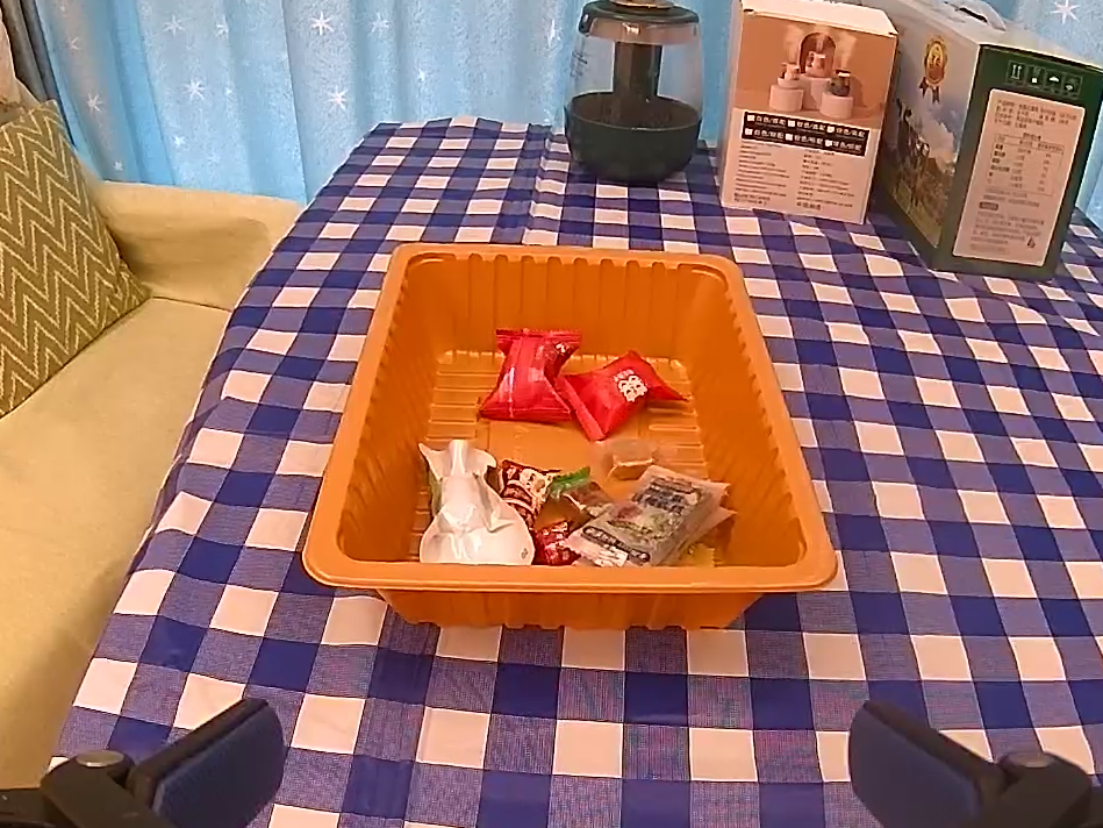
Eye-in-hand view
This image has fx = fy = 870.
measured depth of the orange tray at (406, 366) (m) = 0.475
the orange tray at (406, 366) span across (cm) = 21.6
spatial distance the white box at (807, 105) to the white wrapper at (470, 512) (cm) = 49.5
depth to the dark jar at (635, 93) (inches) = 28.3
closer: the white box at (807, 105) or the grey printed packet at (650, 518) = grey printed packet
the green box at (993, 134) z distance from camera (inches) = 23.1
